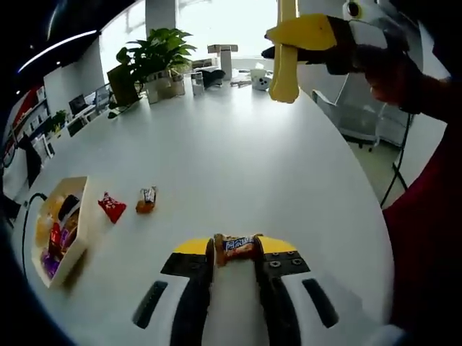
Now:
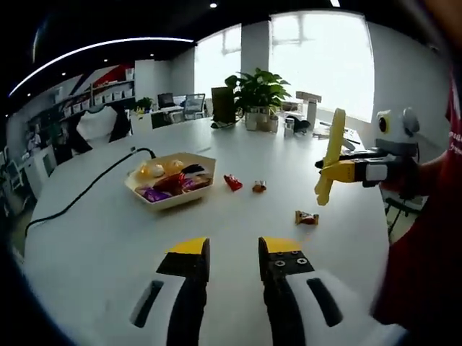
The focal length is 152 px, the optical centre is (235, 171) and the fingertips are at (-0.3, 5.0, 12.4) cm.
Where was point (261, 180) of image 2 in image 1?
[146, 189]
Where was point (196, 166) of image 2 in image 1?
[71, 199]
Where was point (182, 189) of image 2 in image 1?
[62, 250]
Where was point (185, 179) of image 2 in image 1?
[61, 231]
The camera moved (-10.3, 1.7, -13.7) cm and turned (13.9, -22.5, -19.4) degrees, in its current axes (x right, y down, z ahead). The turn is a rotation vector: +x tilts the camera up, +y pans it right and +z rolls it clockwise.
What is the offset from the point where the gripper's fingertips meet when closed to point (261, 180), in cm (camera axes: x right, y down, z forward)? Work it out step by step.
In image 1: (146, 189)
Lens distortion: too large to triangulate
Depth by eye ≈ 34.7 cm
Right of the camera = (x - centre x) × depth / focal length = (261 - 235) × 34.7 / 152 = 5.9 cm
Down from the camera = (y - centre y) × depth / focal length = (180 - 171) × 34.7 / 152 = 2.1 cm
Offset = (right, down, depth) - fingertips = (5.9, 2.1, 34.7) - (-0.3, 5.0, 12.4) = (6.2, -2.9, 22.3) cm
Between the fingers? no
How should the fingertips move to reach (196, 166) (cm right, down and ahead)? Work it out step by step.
In image 1: (71, 199)
Lens distortion: too large to triangulate
Depth by eye ≈ 33.8 cm
Right of the camera ≈ -8.8 cm
Down from the camera ≈ -1.0 cm
Offset = (right, down, depth) - fingertips = (-8.8, -1.0, 33.8) - (-0.3, 5.0, 12.4) = (-8.5, -6.0, 21.4) cm
Between the fingers? no
